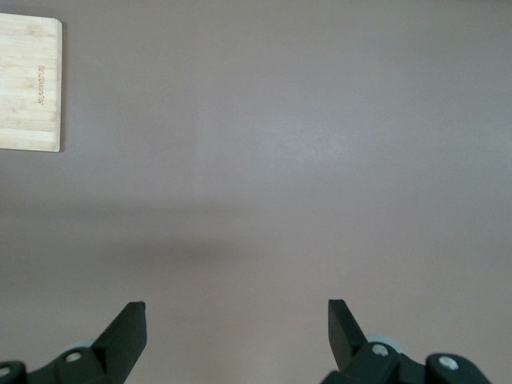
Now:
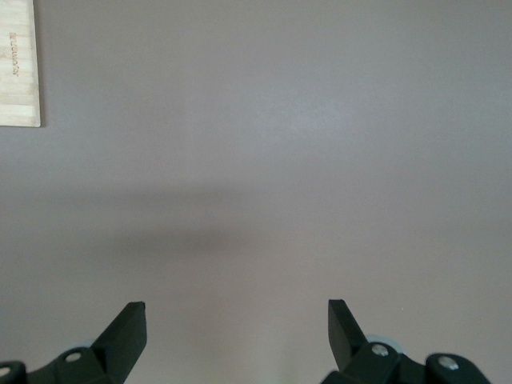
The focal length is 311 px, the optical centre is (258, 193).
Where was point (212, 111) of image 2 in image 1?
[223, 142]
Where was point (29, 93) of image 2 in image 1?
[51, 120]
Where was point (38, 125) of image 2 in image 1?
[57, 150]
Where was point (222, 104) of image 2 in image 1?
[233, 135]
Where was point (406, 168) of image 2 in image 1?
[405, 200]
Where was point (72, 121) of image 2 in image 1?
[89, 147]
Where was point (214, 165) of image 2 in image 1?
[223, 192]
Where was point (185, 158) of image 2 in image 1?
[195, 185]
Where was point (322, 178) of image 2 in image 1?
[325, 208]
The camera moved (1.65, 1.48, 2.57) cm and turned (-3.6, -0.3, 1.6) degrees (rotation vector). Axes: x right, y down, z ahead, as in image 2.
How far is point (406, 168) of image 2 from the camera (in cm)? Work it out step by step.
In image 1: (405, 200)
Lens distortion: small
Corrected for the turn = (405, 200) rotated by (3.6, 0.3, -1.6) degrees = (407, 176)
Shift in y = 176 - 168 = 8 px, too small to triangulate
Depth by eye ≈ 58.1 cm
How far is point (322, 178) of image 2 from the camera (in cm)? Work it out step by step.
In image 1: (325, 208)
Lens distortion: small
Corrected for the turn = (325, 208) rotated by (3.6, 0.3, -1.6) degrees = (327, 187)
Shift in y = 187 - 178 = 9 px, too small to triangulate
Depth by eye ≈ 58.2 cm
